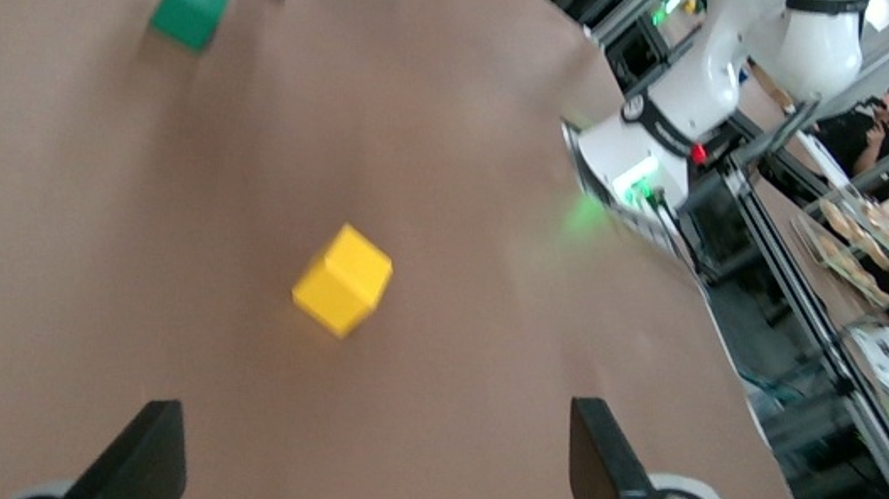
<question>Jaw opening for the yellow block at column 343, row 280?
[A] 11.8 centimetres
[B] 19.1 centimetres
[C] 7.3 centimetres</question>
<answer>C</answer>
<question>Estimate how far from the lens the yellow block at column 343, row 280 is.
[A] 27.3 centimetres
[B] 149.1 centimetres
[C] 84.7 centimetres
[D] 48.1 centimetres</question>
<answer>D</answer>
